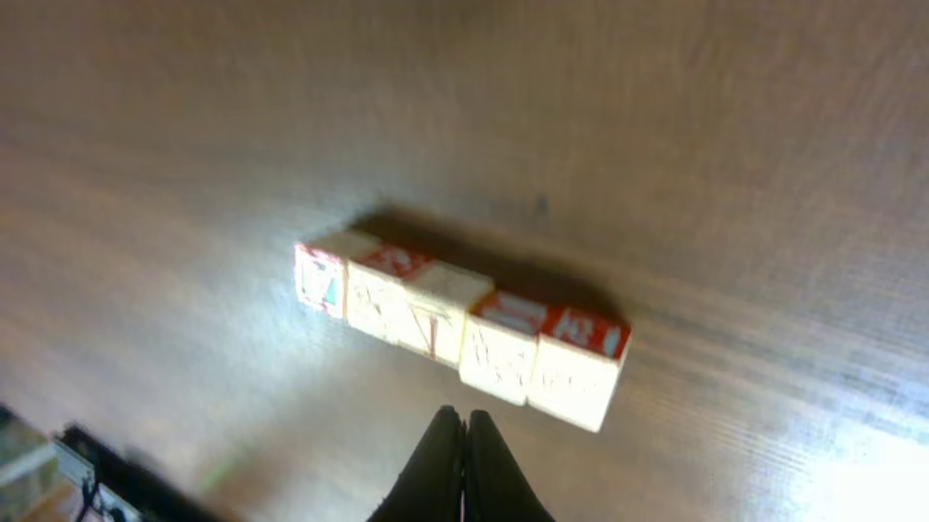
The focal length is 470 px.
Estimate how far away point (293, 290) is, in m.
0.276
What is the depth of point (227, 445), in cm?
37.7
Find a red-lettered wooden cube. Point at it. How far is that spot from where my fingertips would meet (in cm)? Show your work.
Where the fingertips would meet: pixel (459, 432), depth: about 9.5 cm
Red-lettered wooden cube: pixel (582, 340), depth: about 17.5 cm
Forward = object depth - fingertip depth = 17.5 - 9.5 = 8.0 cm
Right of the fingertips: about 4.6 cm
Down from the fingertips: about -0.5 cm
Distance = sqrt(forward^2 + right^2 + down^2) = sqrt(8.0^2 + 4.6^2 + (-0.5)^2) = 9.2 cm
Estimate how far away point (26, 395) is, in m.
0.582
